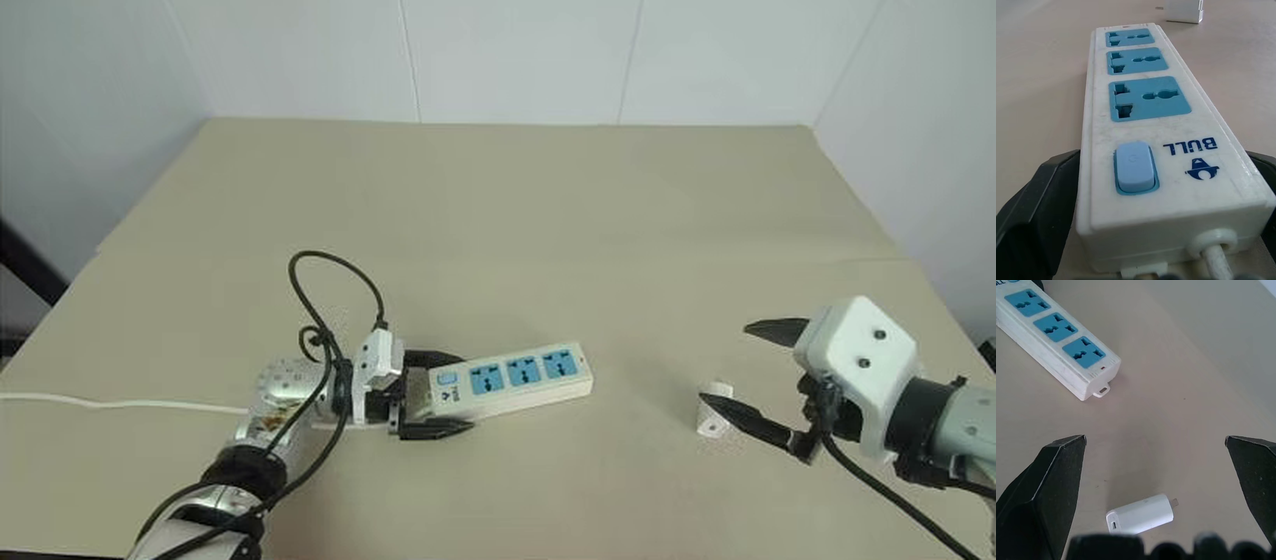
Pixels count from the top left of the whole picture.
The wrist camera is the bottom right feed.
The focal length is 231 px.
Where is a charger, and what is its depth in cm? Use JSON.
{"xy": [1140, 514], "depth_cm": 18.0}
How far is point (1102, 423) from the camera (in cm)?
22.2
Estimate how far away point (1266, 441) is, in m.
0.081
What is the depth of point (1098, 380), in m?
0.206
